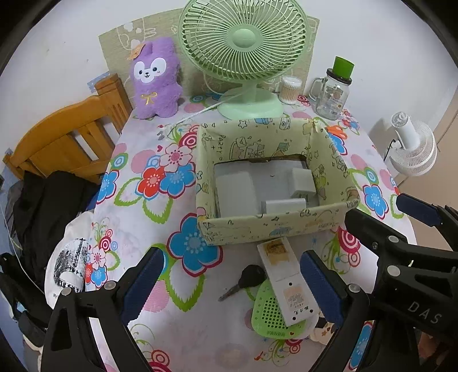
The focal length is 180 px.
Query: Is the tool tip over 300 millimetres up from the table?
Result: No
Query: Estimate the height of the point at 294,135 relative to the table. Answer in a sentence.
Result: Measured up from the table, the point at 294,135 is at 73 millimetres.
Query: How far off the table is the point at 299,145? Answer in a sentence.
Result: Measured up from the table, the point at 299,145 is at 49 millimetres.
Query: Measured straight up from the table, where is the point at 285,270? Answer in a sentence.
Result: Measured up from the table, the point at 285,270 is at 31 millimetres.
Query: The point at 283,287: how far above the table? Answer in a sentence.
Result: The point at 283,287 is 36 millimetres above the table.
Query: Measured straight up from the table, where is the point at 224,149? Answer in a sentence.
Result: Relative to the table, the height of the point at 224,149 is 50 millimetres.
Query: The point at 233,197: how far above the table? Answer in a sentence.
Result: Relative to the table, the height of the point at 233,197 is 38 millimetres.
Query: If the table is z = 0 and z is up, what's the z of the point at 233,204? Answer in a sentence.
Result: Measured up from the table, the point at 233,204 is at 38 millimetres.
